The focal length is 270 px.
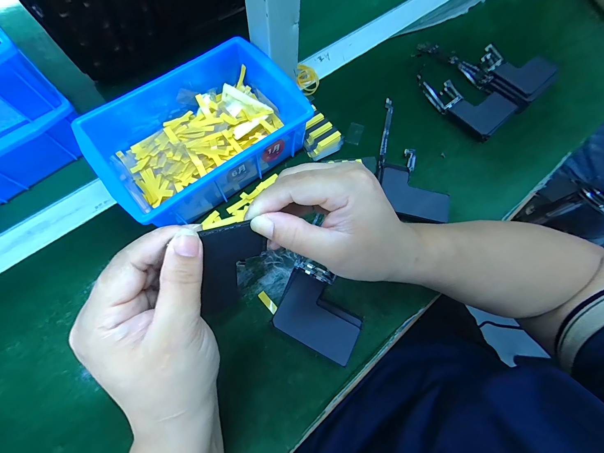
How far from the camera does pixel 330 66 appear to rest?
1.269 feet

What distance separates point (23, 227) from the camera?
283 mm

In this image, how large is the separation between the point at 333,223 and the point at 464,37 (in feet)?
1.39

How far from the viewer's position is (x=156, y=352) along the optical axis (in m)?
0.13

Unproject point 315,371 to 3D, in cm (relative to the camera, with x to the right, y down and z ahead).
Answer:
(1.3, 13.2, 24.5)

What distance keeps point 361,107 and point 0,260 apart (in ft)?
1.47

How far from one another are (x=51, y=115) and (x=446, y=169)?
1.416 ft

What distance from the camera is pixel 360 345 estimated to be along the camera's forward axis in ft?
0.83

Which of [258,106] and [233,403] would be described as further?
[258,106]

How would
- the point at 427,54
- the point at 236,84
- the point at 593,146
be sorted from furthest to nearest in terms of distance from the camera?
1. the point at 593,146
2. the point at 427,54
3. the point at 236,84

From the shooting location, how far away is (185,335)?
0.13m

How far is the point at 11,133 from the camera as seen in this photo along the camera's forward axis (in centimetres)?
25.1

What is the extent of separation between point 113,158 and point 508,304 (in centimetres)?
42.1

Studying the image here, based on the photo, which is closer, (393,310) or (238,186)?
(393,310)

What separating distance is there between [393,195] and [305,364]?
197 millimetres

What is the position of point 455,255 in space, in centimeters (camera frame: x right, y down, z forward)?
(11.1, 2.1, 19.3)

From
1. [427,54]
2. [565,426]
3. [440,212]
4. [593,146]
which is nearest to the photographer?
[565,426]

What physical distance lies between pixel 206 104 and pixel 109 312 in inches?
10.50

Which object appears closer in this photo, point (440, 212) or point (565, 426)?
point (565, 426)

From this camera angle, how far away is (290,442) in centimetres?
22.4

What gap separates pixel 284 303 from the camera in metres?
0.25

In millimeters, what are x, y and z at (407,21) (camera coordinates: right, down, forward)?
(173, -336, 440)

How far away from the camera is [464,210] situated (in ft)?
1.03
